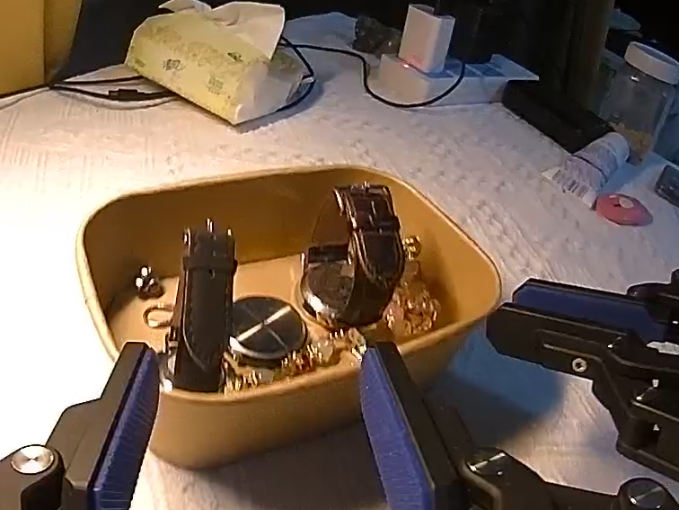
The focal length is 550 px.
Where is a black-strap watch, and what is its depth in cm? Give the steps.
Location: (353, 264)
Edges: (352, 184), (352, 326)
Size in the image = 326 - 184 = 142 px
Physical size ≈ 6.1 cm
Distance = focal length × physical size / size in the image = 550 × 6.1 / 142 = 23.6 cm
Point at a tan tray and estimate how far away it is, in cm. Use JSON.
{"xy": [268, 211], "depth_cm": 27.2}
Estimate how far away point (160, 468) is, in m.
0.188
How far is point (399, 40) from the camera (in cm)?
56.4
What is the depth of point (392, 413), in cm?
9.2
